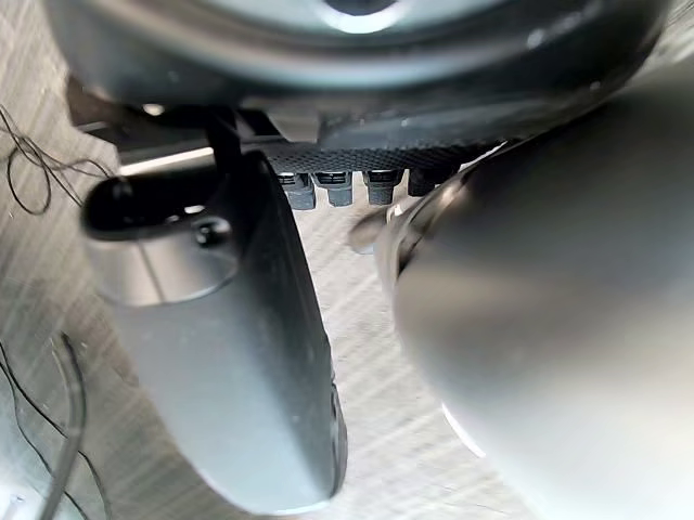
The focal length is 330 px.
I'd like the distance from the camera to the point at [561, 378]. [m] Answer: about 0.063 m
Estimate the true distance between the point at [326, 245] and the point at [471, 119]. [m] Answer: about 0.592 m
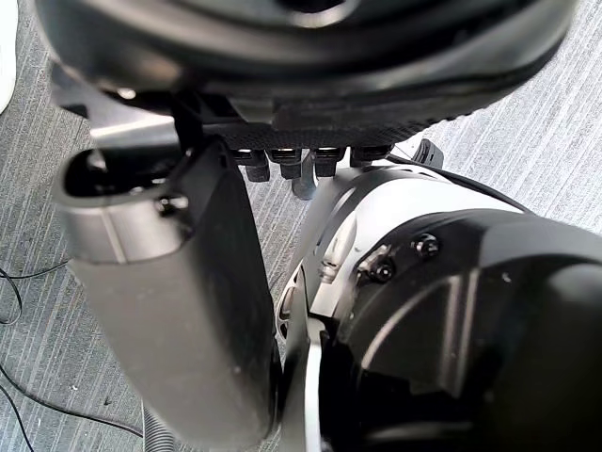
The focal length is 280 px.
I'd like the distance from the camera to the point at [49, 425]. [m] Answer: about 0.710 m
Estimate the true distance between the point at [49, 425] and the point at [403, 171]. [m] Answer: about 1.050 m
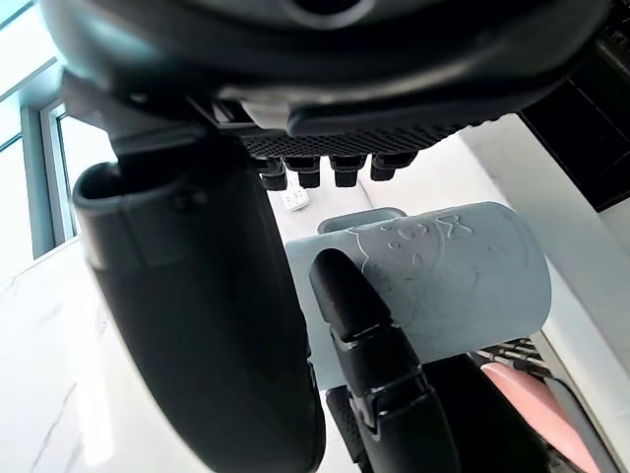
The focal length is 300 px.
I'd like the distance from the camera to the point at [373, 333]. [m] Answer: about 0.094 m
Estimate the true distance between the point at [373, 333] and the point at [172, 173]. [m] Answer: about 0.073 m
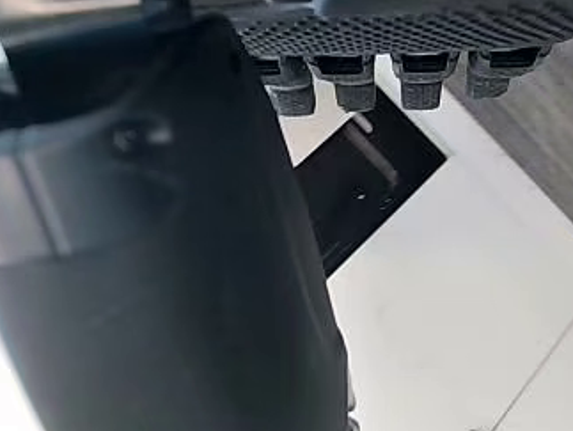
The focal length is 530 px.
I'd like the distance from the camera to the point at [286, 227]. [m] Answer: about 0.064 m
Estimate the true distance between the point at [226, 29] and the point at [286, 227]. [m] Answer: about 0.024 m
